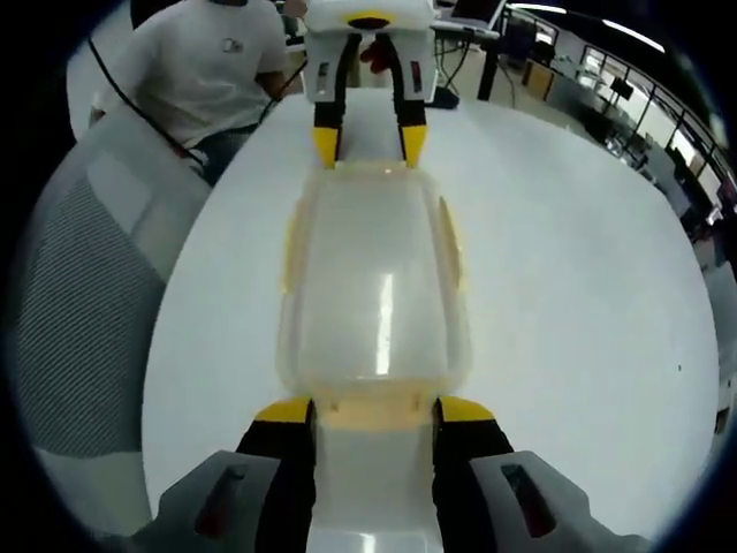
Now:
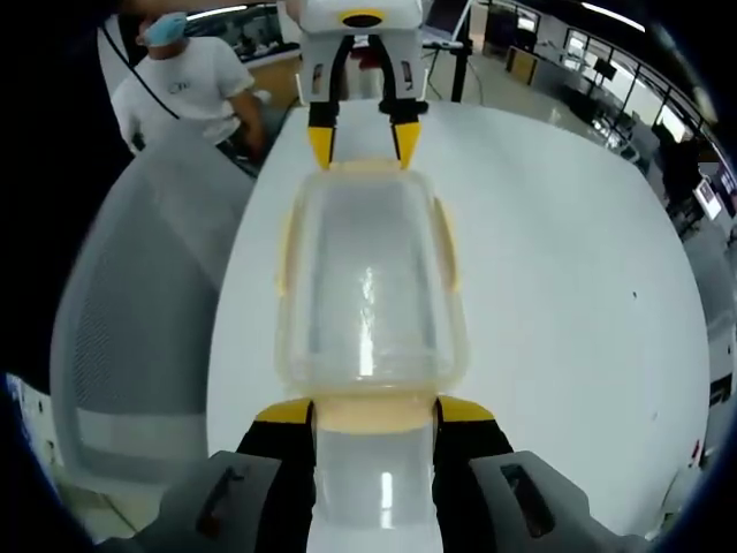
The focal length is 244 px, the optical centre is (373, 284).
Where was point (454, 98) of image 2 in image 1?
[481, 96]
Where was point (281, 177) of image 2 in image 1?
[243, 186]
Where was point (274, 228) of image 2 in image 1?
[217, 272]
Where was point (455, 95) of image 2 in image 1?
[482, 92]
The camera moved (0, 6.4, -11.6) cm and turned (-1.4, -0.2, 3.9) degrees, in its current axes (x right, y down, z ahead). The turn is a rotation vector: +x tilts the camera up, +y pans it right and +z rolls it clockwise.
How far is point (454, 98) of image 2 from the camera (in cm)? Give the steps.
Same point in image 1: (481, 96)
Lens distortion: too large to triangulate
Depth ≈ 60.1 cm
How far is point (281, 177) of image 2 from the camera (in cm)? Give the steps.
Same point in image 1: (243, 186)
Lens distortion: too large to triangulate
Depth ≈ 32.1 cm
